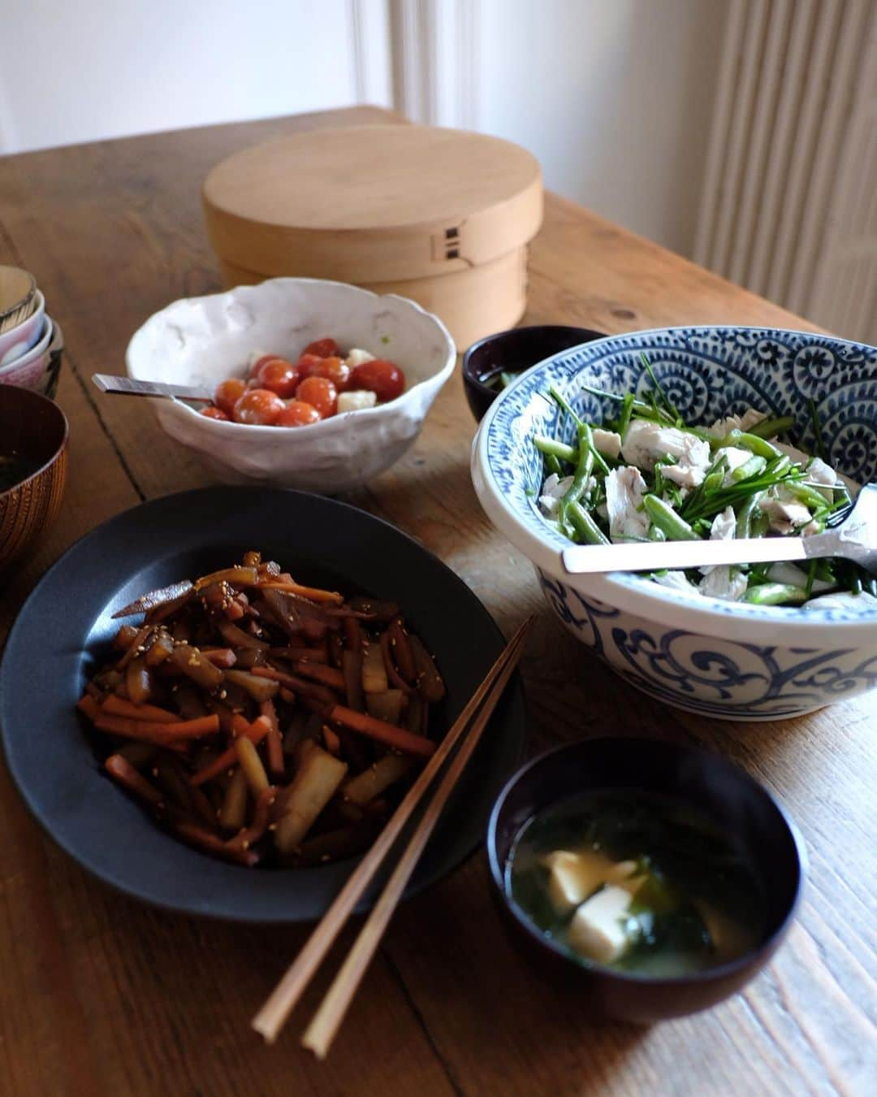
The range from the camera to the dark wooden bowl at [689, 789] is 23 inches.
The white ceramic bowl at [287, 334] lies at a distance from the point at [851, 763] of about 17 inches.
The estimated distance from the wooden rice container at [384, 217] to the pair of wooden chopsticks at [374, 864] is 20 inches.
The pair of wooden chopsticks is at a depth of 22 inches.
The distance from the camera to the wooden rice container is 37 inches.
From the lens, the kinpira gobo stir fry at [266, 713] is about 24 inches away.
